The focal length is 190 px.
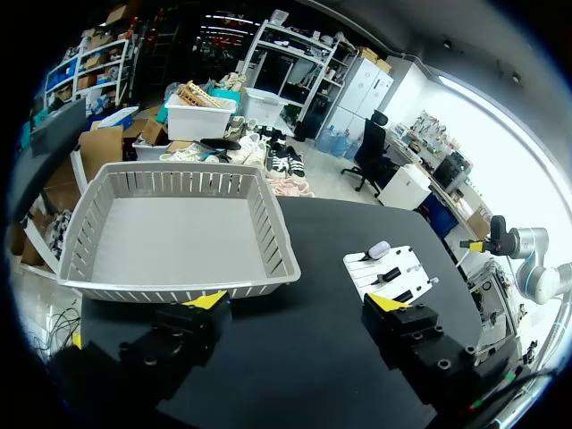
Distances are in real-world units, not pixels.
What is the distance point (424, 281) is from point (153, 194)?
0.71 m

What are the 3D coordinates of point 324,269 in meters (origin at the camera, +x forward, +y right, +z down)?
(0.354, 0.049, 0.085)

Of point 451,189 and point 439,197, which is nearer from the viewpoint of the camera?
point 451,189

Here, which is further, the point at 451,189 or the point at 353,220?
the point at 451,189

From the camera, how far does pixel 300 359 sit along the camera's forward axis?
22.1 cm

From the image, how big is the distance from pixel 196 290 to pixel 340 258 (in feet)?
0.97

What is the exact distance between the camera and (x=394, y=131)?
2.93 metres

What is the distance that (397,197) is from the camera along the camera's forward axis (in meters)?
2.26

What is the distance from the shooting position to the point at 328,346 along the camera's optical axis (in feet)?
0.82

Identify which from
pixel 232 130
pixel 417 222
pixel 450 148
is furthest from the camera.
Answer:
pixel 450 148

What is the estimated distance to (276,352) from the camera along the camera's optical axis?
21.7cm

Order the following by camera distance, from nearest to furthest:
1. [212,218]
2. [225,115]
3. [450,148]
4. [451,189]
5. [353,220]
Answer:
[212,218]
[353,220]
[225,115]
[451,189]
[450,148]

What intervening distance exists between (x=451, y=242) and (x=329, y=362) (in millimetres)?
3274

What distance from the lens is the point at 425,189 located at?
199.7 cm

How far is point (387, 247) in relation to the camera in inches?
14.82

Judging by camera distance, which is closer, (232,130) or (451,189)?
(232,130)

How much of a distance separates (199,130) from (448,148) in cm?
355.9

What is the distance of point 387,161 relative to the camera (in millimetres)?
2422

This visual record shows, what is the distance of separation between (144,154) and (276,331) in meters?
1.66

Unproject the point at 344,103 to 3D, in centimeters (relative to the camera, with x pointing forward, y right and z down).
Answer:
(271.8, 78.8, -212.0)

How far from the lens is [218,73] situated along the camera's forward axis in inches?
49.10

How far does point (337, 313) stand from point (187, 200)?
0.36 meters

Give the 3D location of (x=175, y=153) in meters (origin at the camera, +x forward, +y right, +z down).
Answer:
(0.662, -0.547, -0.319)
